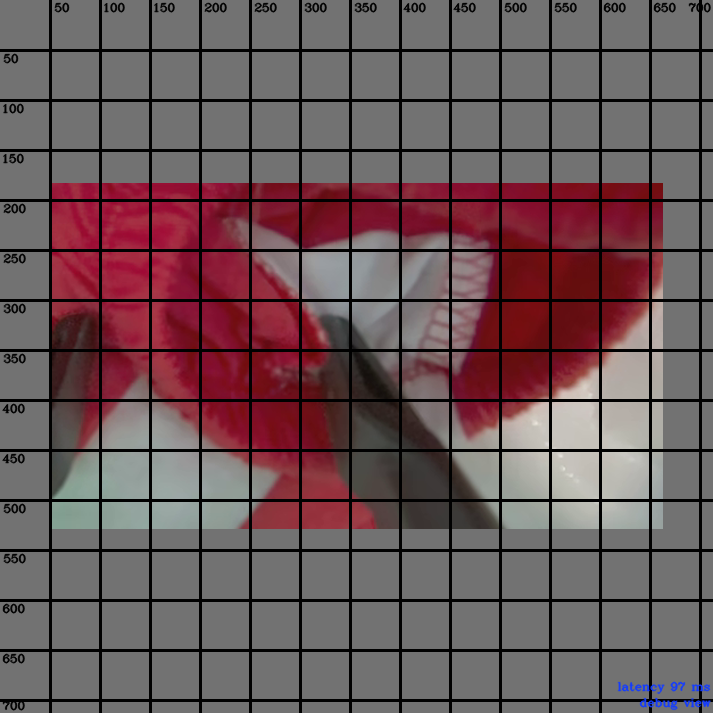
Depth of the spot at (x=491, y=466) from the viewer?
14.9 centimetres.

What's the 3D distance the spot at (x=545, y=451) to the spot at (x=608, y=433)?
1.4 centimetres.

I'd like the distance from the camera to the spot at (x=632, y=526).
14.8 centimetres.

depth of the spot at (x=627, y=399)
14.6 centimetres.

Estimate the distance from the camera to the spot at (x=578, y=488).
15.0 centimetres.

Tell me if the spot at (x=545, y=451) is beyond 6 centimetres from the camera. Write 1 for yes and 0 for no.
1

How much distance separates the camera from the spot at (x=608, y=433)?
14.9 centimetres.

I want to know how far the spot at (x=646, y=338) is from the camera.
14.2 centimetres.

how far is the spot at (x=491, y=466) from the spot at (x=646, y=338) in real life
4.4 centimetres.

